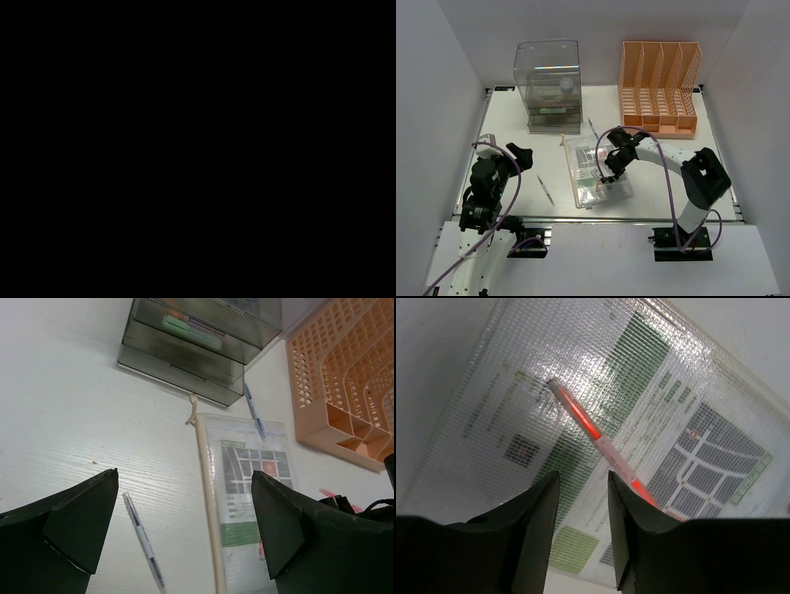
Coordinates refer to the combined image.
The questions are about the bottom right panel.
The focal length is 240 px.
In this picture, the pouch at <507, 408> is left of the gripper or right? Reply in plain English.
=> The pouch at <507, 408> is positioned to the gripper's left.
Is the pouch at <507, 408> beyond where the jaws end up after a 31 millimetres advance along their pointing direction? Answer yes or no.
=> Yes.
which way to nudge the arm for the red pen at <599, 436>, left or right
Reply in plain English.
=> Relative to the gripper, the red pen at <599, 436> is on the right.
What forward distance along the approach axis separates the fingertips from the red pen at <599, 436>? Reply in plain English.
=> The forward offset of the red pen at <599, 436> from the gripper's fingertips along the gripper's axis is 4.4 centimetres.
